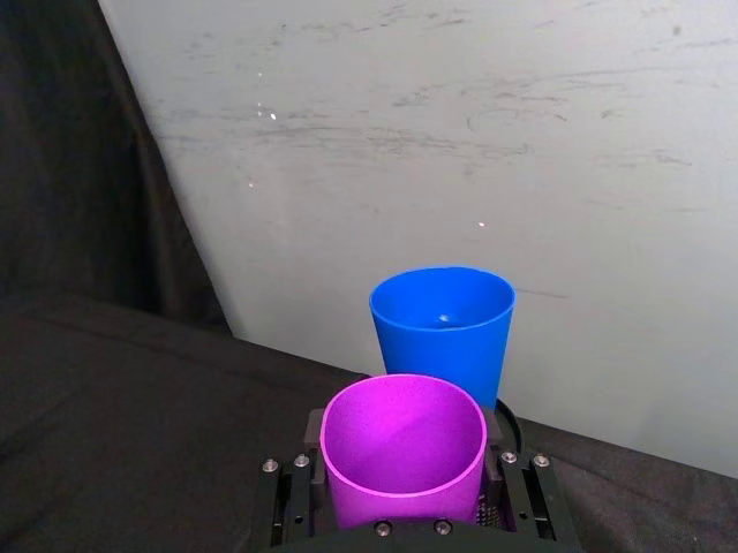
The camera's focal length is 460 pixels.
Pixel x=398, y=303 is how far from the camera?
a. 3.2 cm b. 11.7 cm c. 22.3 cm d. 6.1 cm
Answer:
c.
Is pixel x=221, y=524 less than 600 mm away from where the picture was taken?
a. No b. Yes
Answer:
b.
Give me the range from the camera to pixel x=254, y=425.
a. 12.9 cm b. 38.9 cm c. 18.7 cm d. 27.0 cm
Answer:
b.
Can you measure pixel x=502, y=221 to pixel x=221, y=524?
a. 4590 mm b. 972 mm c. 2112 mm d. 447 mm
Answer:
d.
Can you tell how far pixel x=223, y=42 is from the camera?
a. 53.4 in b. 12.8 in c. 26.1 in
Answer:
c.
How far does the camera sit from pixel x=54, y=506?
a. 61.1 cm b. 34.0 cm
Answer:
b.
